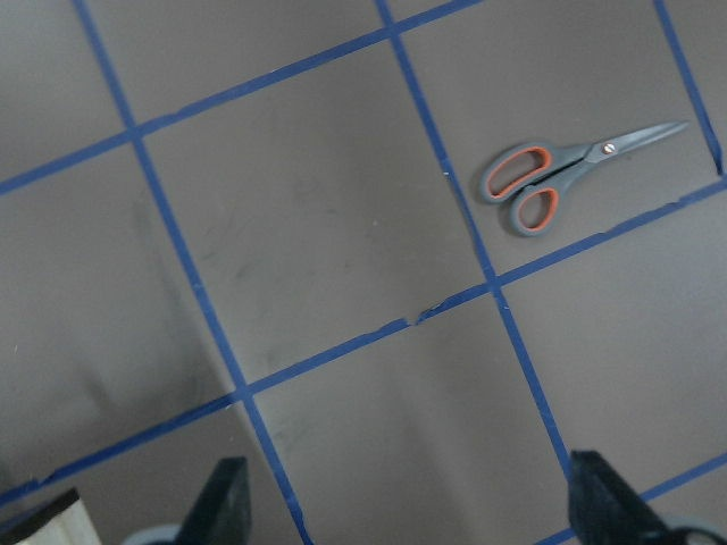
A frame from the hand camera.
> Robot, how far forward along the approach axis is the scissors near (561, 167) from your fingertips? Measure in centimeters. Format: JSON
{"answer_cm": 32.0}
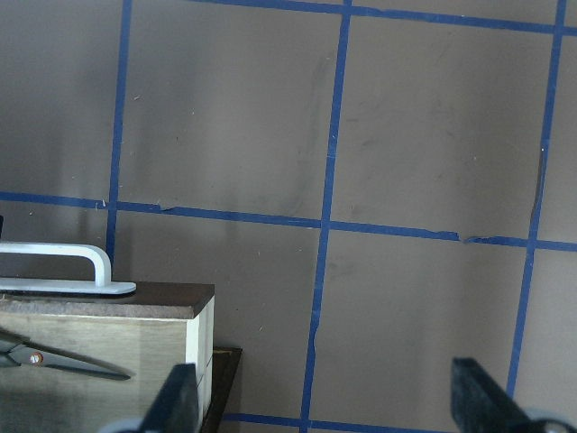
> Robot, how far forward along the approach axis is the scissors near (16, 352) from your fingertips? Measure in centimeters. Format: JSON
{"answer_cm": 19.2}
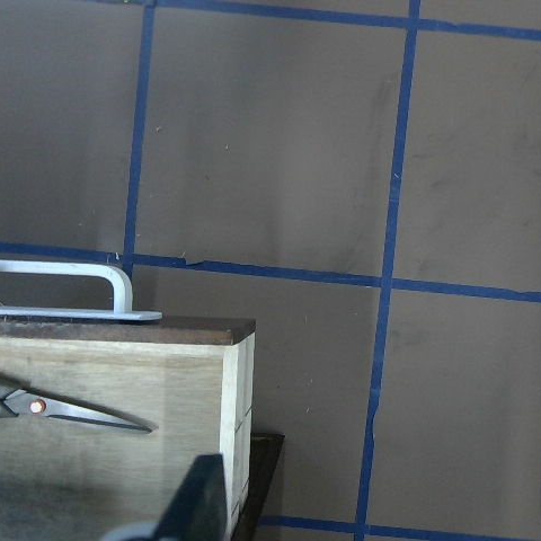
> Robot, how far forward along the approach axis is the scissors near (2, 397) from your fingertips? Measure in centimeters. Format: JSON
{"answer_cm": 20.6}
